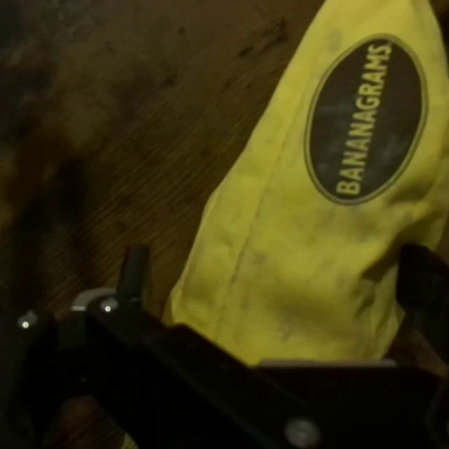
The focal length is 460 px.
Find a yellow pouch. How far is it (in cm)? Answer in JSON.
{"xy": [333, 192], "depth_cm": 13.6}
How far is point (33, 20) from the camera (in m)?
0.178
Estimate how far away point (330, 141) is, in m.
0.136
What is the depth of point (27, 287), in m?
0.192
